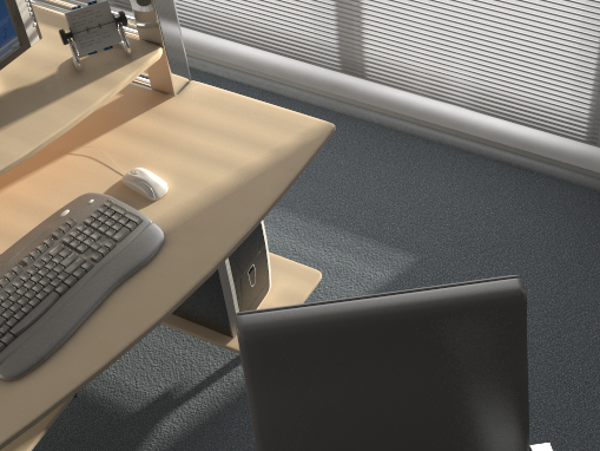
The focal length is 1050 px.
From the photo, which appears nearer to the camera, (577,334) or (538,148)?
(577,334)

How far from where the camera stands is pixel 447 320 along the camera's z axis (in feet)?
5.69

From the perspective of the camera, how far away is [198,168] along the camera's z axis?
2444mm

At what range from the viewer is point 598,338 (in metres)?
2.90

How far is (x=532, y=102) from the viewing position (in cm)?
329

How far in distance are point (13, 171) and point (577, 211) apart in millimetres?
1704

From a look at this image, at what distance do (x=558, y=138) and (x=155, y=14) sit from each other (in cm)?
152

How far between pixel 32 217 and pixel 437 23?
58.3 inches

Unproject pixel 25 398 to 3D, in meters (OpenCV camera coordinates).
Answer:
(-0.52, 0.33, 2.06)

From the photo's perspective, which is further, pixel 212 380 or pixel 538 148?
pixel 538 148

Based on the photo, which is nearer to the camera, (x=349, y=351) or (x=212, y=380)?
(x=349, y=351)

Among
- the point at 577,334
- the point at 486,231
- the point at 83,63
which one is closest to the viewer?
the point at 83,63

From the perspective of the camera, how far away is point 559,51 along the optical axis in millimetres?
3099

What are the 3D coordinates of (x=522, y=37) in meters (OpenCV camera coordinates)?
(0.68, -0.57, 3.13)

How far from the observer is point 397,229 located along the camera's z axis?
3.24 meters

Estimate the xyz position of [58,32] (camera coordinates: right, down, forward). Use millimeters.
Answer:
(-588, -472, 2581)

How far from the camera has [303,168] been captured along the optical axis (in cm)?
242

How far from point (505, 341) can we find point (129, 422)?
140 cm

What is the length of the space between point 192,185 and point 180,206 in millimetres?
65

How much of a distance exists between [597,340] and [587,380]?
5.5 inches

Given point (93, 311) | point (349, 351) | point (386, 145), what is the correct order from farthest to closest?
point (386, 145), point (93, 311), point (349, 351)

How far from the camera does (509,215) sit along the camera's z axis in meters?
3.24

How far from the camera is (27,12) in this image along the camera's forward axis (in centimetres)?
242
